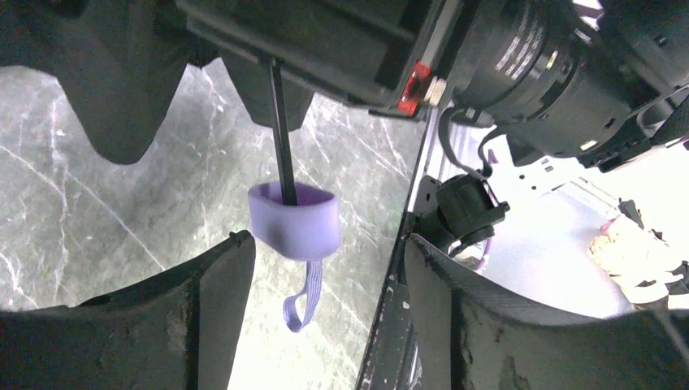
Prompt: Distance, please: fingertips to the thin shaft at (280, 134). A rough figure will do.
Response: 0.05 meters

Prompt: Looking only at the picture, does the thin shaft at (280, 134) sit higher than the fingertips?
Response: yes

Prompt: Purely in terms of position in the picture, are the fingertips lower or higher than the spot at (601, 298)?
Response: higher

